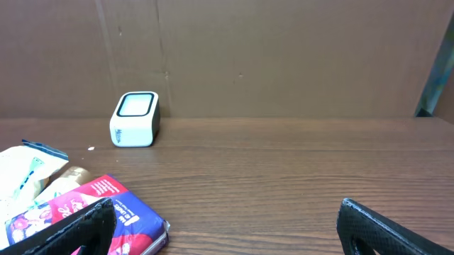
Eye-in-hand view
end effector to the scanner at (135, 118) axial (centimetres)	38.0
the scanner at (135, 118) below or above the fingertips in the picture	above
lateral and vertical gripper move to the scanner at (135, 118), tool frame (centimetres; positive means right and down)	-19.4, 11.7
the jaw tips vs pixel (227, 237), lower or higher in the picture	higher
